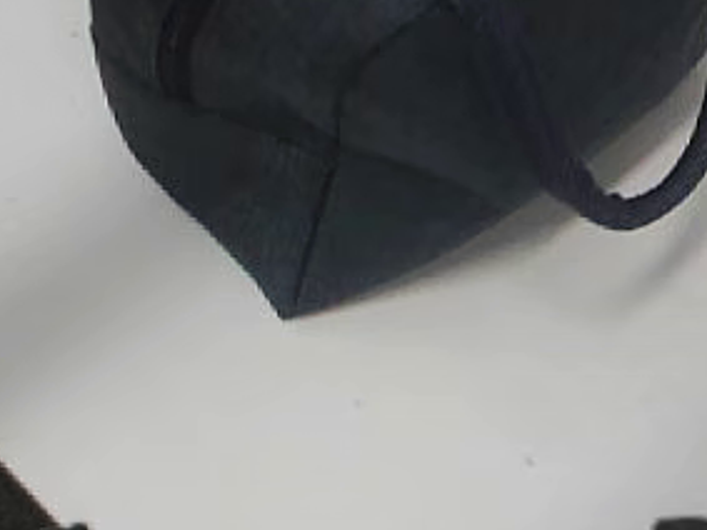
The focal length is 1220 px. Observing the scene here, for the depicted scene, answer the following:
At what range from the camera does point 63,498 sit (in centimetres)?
44.2

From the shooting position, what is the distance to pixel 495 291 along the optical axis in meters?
0.494

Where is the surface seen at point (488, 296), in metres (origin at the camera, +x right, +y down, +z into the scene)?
(0.054, 0.013, 0.492)

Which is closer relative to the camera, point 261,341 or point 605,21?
point 605,21

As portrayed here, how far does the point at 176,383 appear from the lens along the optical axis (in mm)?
465

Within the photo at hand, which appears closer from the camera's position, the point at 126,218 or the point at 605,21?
the point at 605,21

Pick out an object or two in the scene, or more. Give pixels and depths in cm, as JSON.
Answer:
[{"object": "bag", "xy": [405, 1], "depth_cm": 33.7}]

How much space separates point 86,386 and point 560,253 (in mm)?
197

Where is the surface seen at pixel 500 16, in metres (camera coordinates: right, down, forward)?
(0.039, -0.065, 0.329)

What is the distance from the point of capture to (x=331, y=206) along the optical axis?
1.347 ft

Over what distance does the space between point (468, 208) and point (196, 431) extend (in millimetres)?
135

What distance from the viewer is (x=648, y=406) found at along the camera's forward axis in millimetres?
474

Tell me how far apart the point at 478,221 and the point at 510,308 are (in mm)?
76

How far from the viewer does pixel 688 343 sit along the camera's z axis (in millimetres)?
488

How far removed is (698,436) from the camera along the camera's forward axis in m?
0.469

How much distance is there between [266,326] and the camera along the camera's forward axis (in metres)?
0.480

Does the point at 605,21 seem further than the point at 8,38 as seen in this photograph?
No

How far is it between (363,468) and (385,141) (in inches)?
6.24
